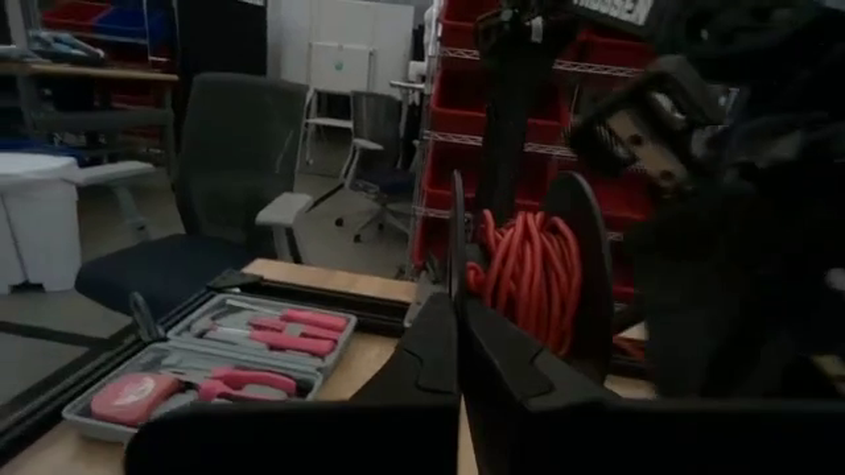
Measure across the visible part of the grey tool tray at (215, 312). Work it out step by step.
Physical span ≈ 21.1 cm
Edge pixels: (190, 315), (346, 346)
Span in the image = √((346 - 190)² + (346 - 315)²) = 159 px
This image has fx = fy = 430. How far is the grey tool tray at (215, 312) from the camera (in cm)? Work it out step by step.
Depth = focal length × physical span / span in the image = 430 × 21.1 / 159 = 57.1 cm
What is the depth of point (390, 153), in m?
3.233
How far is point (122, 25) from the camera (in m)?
3.739
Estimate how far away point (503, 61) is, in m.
0.437
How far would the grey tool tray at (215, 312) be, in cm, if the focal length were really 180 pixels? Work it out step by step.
Depth = focal length × physical span / span in the image = 180 × 21.1 / 159 = 23.9 cm
